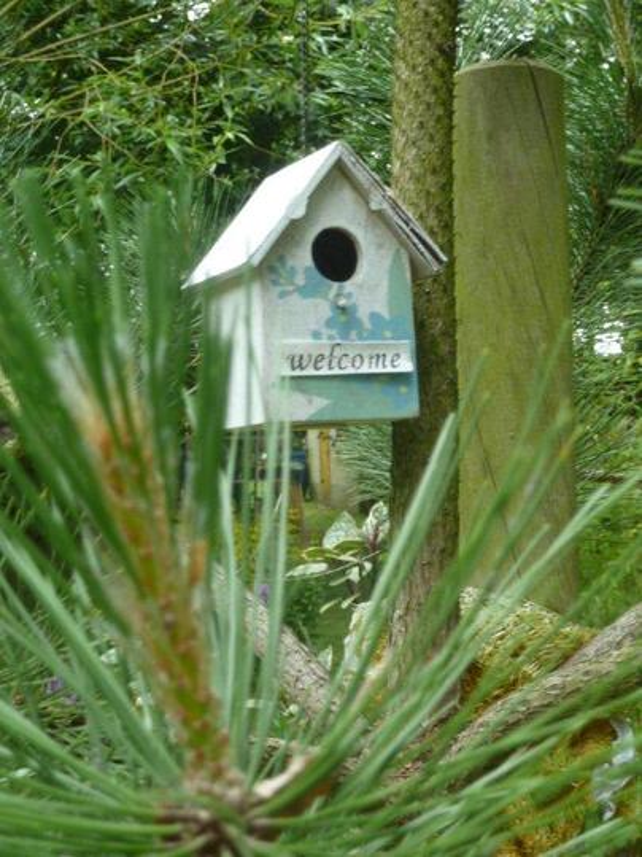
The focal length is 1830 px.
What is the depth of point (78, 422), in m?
0.68
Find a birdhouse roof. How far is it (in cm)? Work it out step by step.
Position in the image: (293, 205)
Edges: (207, 253), (398, 202)
Apparent span = √((398 - 207)² + (253 - 202)²) = 198 px
Real span ≈ 14.4 cm
Depth = focal length · real span / apparent span = 1830 · 14.4 / 198 = 133.1 cm
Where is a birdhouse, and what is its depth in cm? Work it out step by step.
Position in the image: (318, 296)
Edges: (315, 423), (331, 143)
Apparent span = √((331 - 315)² + (423 - 143)²) = 280 px
Real span ≈ 20.5 cm
Depth = focal length · real span / apparent span = 1830 · 20.5 / 280 = 134.0 cm
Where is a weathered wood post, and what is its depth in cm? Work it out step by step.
Position in the image: (512, 280)
Edges: (507, 61), (541, 600)
Apparent span = √((541 - 507)² + (600 - 61)²) = 540 px
Real span ≈ 42.4 cm
Depth = focal length · real span / apparent span = 1830 · 42.4 / 540 = 143.7 cm
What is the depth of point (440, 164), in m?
1.30
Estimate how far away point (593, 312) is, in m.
1.55
